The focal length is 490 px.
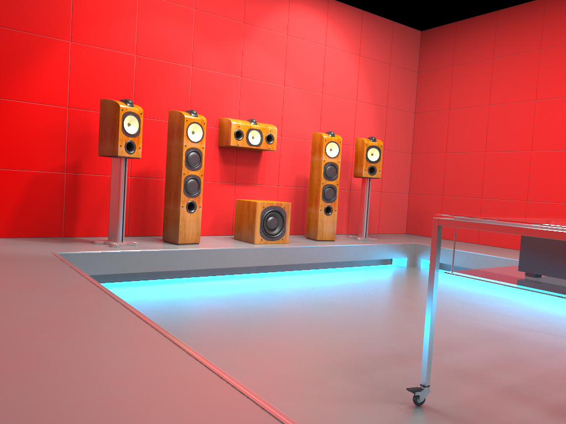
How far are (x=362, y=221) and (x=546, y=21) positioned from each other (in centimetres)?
264

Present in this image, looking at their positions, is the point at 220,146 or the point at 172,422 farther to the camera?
the point at 220,146

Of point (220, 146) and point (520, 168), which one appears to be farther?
point (520, 168)

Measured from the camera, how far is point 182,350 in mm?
1448

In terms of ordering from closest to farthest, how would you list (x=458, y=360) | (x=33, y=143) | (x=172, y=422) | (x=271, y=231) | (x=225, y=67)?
(x=172, y=422) → (x=458, y=360) → (x=33, y=143) → (x=271, y=231) → (x=225, y=67)

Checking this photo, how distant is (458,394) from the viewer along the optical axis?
187 cm

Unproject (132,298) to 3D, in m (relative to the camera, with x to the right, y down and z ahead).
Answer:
(-0.93, 0.54, 3.03)

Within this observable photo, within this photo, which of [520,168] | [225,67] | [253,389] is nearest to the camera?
[253,389]

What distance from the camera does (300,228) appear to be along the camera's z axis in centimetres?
516

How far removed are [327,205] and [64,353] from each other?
3473 mm

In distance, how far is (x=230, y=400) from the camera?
114 cm

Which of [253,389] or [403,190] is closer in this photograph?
[253,389]

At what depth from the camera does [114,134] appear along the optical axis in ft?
11.3

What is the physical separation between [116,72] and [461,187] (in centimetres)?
379

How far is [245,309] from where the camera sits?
9.66 feet

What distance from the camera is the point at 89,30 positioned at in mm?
3794

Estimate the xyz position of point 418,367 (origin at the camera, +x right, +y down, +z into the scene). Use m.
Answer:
(0.59, 0.68, 2.13)

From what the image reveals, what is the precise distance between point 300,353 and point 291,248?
191cm

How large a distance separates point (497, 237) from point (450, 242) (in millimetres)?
481

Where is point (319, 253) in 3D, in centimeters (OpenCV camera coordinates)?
(32, 36, 429)

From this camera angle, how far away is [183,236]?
3786mm

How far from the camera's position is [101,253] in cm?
320

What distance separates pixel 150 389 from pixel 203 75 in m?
3.63
